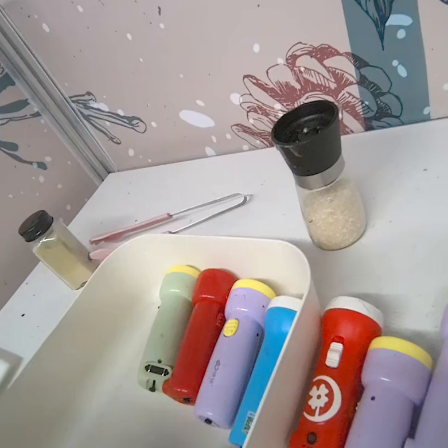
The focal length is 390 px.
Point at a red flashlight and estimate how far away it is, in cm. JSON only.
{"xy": [216, 281], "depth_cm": 38.3}
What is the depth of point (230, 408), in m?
0.307
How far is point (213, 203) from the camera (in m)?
0.532
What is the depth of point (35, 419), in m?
0.364
